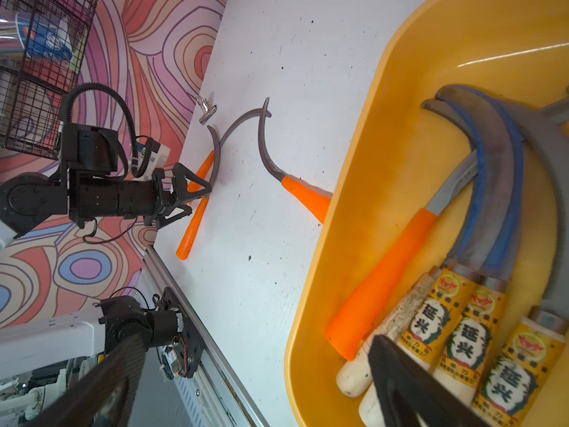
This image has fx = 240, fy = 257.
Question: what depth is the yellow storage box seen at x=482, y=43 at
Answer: About 22.3 cm

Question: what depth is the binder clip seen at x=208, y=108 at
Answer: About 57.0 cm

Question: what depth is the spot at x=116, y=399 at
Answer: About 7.5 cm

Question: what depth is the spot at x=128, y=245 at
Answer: About 65.1 cm

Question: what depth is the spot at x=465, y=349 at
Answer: About 17.9 cm

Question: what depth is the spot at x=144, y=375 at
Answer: About 54.5 cm

